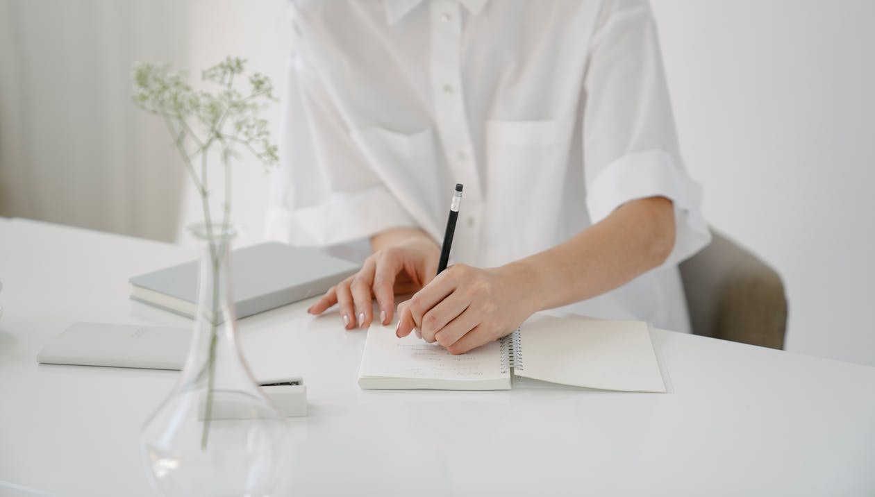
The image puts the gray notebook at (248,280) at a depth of 121.9 cm.
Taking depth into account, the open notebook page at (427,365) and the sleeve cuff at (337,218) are 49.4 cm apart.
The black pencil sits 116.0 cm from the camera.
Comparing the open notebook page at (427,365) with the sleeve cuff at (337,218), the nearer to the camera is the open notebook page.
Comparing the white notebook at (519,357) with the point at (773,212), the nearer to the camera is the white notebook at (519,357).
